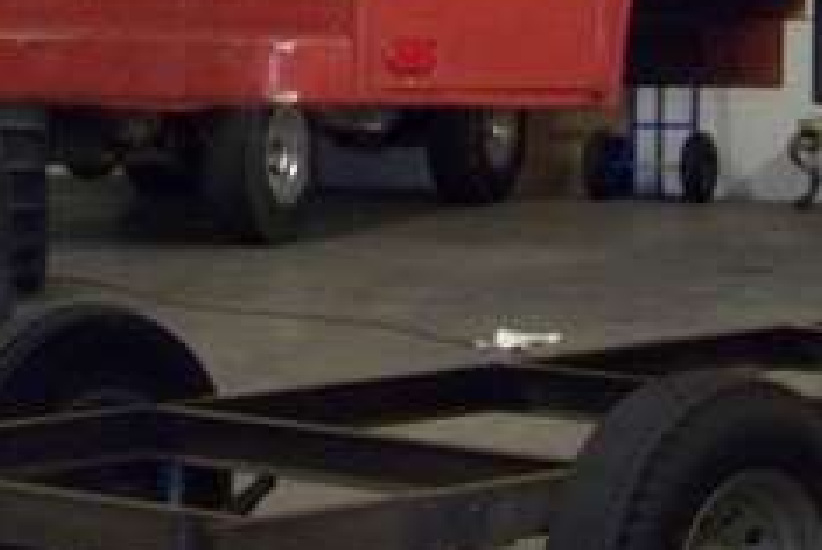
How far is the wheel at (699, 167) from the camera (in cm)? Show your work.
Opposite edges: (698, 129), (698, 204)
Real size ≈ 33.0 cm
Apparent size = 204 − 129 = 75 px
Focal length ≈ 4370 px
Depth = focal length × real size / apparent size = 4370 × 33.0 / 75 = 1922.8 cm
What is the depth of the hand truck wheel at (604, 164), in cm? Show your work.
Opposite edges: (606, 127), (606, 201)
Real size ≈ 32.4 cm
Apparent size = 201 − 127 = 74 px
Depth = focal length × real size / apparent size = 4370 × 32.4 / 74 = 1913.4 cm
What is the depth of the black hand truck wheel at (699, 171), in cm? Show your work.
Opposite edges: (698, 129), (698, 204)
Real size ≈ 33.0 cm
Apparent size = 204 − 129 = 75 px
Depth = focal length × real size / apparent size = 4370 × 33.0 / 75 = 1922.8 cm
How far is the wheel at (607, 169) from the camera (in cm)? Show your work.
Opposite edges: (606, 128), (606, 201)
Real size ≈ 32.0 cm
Apparent size = 201 − 128 = 73 px
Depth = focal length × real size / apparent size = 4370 × 32.0 / 73 = 1915.6 cm
